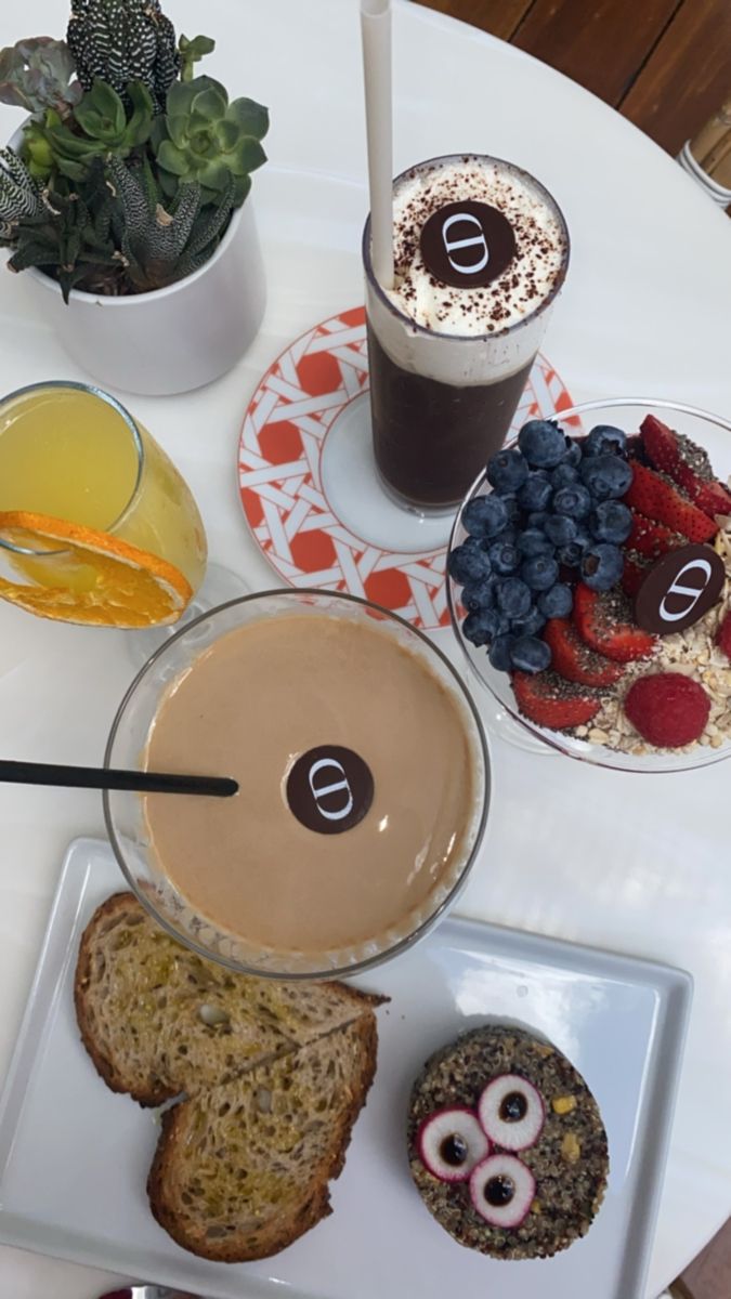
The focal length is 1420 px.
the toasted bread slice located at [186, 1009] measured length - 11.0 centimeters
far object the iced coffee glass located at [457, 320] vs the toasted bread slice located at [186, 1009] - The toasted bread slice
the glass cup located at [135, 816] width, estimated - 12.9 centimeters
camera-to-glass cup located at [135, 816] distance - 48.2 centimeters
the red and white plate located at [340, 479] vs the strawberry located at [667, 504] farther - The red and white plate
